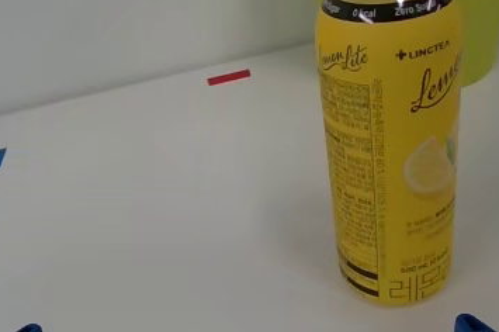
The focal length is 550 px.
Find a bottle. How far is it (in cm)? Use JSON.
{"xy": [388, 49], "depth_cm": 21.6}
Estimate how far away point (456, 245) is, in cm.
33.7
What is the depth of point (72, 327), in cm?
33.8
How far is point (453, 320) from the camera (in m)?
0.292
